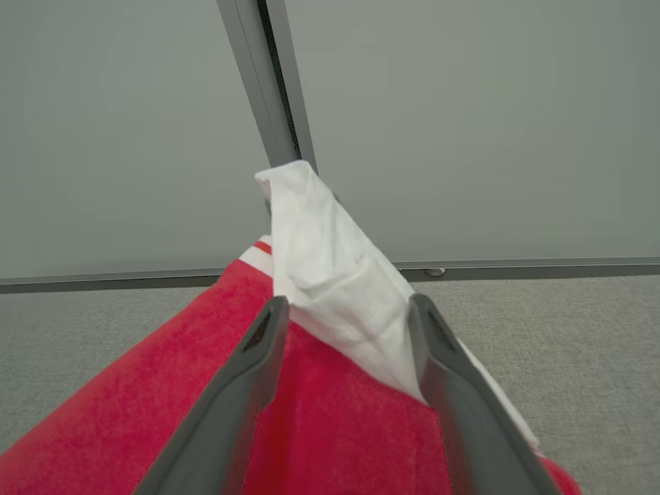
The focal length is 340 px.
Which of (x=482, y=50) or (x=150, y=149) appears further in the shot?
(x=150, y=149)

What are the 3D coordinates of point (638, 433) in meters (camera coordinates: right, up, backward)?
(0.117, -0.070, -0.115)

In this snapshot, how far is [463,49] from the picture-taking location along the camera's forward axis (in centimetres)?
36.3

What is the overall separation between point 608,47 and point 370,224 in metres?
0.35

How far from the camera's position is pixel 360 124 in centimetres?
44.2

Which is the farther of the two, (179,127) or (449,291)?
(179,127)

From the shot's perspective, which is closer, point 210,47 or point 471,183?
point 210,47

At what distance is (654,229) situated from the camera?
18.52 inches

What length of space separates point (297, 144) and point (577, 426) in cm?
44.0

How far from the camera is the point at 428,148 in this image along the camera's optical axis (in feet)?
1.47

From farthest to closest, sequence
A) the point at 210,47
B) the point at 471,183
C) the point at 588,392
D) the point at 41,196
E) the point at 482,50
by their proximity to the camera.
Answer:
the point at 41,196 > the point at 471,183 > the point at 210,47 > the point at 482,50 > the point at 588,392

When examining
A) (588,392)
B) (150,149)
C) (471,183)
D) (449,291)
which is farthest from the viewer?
(150,149)

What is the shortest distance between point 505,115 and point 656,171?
0.22 metres

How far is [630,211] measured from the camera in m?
0.46

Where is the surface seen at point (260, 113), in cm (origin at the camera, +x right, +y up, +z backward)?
(-9.1, 17.2, -45.8)

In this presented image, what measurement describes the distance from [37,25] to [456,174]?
1.803 feet

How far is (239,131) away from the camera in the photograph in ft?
1.57

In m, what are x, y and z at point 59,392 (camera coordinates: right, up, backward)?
(-0.140, -0.075, -0.171)

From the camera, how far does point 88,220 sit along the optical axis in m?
0.64

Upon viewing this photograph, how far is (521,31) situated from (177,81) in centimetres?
39.4

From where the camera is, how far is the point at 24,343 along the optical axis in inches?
8.03

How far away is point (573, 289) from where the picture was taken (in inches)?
6.91

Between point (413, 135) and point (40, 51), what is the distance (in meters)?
0.48
